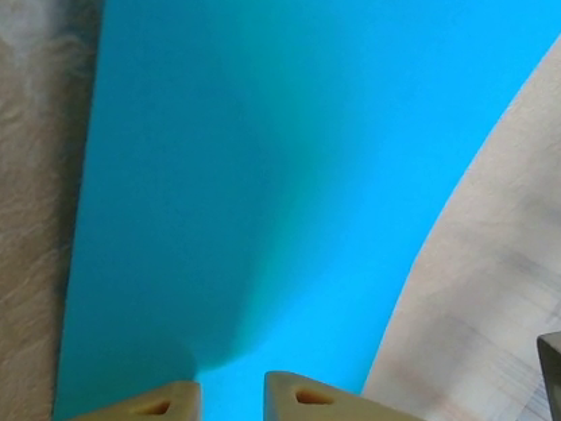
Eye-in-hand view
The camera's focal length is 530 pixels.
Determine whether the paper @ column 308, row 154 is positioned at a distance of less than 50mm from the camera. No
what is distance of the point at column 422, row 226 to the camera
Measure in millimeters. Roughly is fine. Around 126mm
Tell me the distance from the camera to the point at column 506, row 46. Measure in millimeters. Roughly is fine. Around 106mm
Work out how far the point at column 422, row 226 is from the paper @ column 308, row 154. Measure in millimeters. Roughly is fine. Around 55mm
What's the distance from my viewpoint to the point at column 327, row 105 in millimeters? Roughly is fine. Around 78mm
What depth does the camera see the point at column 248, row 387 at in millimeters? Roughly is fine. Around 104mm
